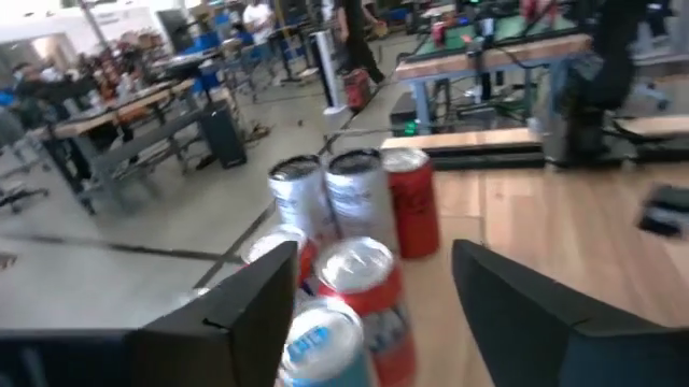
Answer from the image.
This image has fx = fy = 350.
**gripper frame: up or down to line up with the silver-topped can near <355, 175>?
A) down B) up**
A)

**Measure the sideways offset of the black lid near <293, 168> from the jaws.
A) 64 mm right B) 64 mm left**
B)

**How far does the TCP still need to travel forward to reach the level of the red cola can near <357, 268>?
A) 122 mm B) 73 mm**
A)

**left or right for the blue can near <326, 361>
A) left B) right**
A)

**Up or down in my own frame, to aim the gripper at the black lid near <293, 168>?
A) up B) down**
B)

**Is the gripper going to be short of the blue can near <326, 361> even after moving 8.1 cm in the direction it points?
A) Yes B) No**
B)

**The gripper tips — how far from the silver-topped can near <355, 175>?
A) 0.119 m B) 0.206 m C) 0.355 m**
B)

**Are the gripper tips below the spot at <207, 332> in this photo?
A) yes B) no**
B)

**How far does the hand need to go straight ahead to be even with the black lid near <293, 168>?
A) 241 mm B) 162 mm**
A)

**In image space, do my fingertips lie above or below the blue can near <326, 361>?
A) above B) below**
A)

